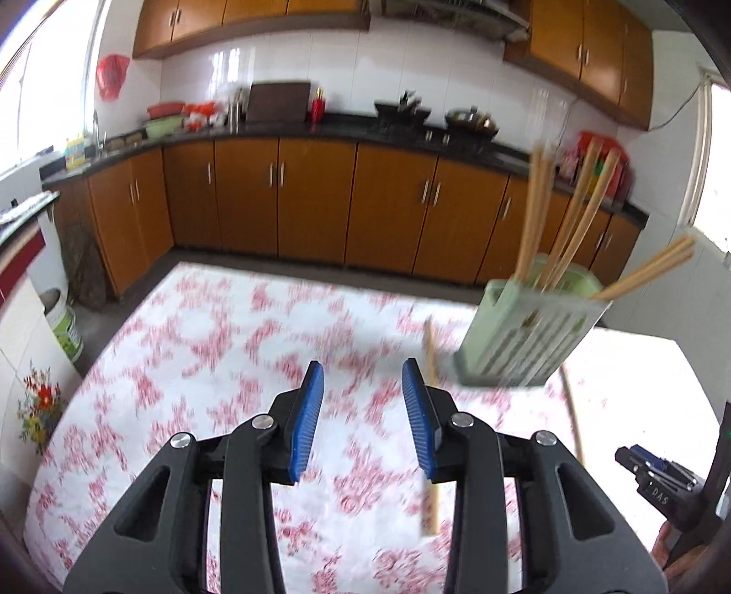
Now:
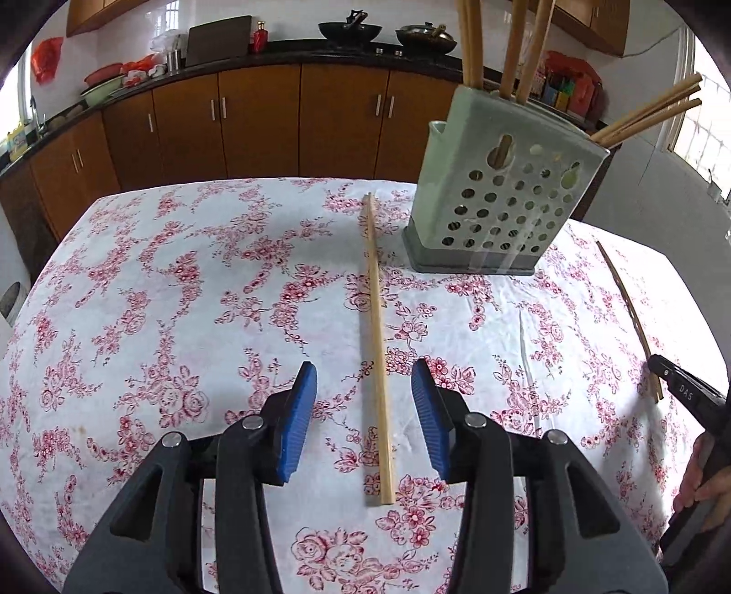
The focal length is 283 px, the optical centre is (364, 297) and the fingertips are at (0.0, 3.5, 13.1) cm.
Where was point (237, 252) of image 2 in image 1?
[333, 361]
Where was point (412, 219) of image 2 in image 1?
[462, 348]
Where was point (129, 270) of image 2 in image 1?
[235, 357]
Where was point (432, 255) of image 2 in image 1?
[475, 377]
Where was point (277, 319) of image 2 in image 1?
[368, 419]
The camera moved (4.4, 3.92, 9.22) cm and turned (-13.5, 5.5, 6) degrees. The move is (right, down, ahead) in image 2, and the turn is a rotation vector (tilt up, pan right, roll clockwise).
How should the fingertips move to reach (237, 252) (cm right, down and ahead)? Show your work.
In image 1: (333, 361)
Lens distortion: too large to triangulate
Estimated depth ≈ 21.0 cm
Right of the camera ≈ -10.3 cm
Down from the camera ≈ -3.6 cm
From the fingertips = (right, down, depth) - fingertips = (-10.3, -3.6, 21.0) - (0.0, 3.5, 13.1) = (-10.3, -7.1, 7.9) cm
Would closing now pinch that exact spot? no
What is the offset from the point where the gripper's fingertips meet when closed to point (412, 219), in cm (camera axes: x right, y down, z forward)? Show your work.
In image 1: (462, 348)
Lens distortion: too large to triangulate
Estimated depth ≈ 22.9 cm
Right of the camera ≈ 4.0 cm
Down from the camera ≈ -6.5 cm
From the fingertips = (right, down, depth) - fingertips = (4.0, -6.5, 22.9) - (0.0, 3.5, 13.1) = (4.0, -10.0, 9.8) cm
Would closing now pinch that exact spot? no
